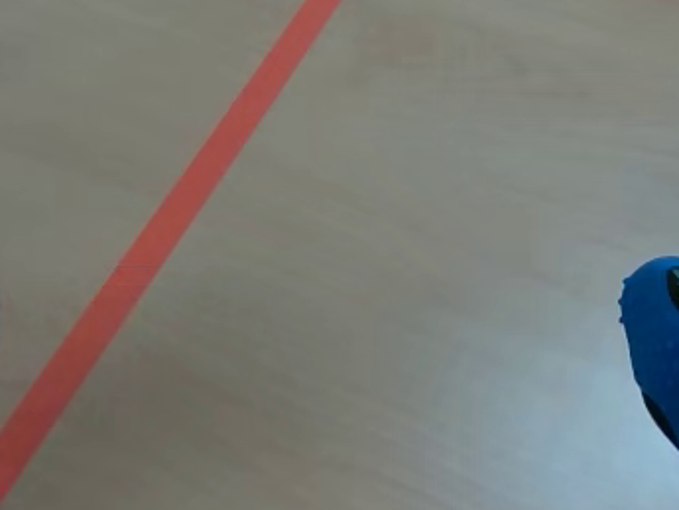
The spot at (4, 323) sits 37 centimeters from the camera.
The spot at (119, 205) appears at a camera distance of 40 centimeters.
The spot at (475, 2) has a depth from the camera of 45 centimeters.
